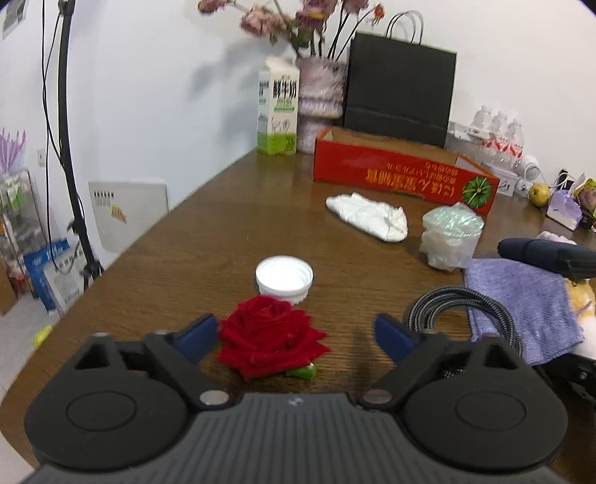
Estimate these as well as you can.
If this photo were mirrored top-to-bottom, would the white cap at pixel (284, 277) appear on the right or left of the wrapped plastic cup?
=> Left.
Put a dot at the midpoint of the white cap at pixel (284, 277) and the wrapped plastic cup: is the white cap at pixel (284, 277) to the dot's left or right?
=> Left.
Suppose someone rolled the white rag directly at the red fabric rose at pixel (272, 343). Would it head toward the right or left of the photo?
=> Left.
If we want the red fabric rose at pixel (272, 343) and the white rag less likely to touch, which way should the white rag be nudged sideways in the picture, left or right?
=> Right.
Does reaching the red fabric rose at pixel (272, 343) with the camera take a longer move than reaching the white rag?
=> No.
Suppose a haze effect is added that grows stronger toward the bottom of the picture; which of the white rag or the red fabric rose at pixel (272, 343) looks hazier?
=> The red fabric rose.
